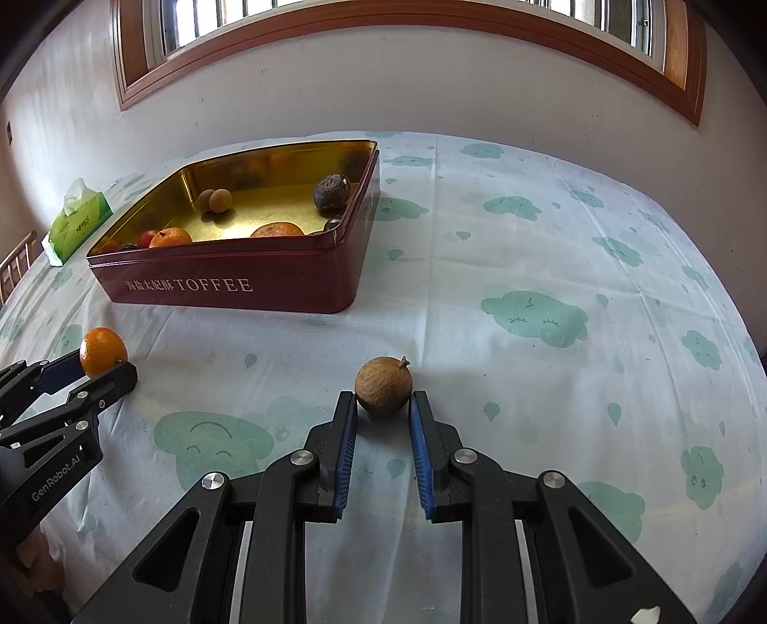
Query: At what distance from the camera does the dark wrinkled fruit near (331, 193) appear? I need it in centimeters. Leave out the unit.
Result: 22.9
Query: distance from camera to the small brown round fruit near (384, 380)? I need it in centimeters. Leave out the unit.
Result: 11.5
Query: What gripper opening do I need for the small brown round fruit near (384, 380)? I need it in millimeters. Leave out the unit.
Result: 24
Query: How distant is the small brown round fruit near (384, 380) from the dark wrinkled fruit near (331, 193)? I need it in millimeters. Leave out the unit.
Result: 180
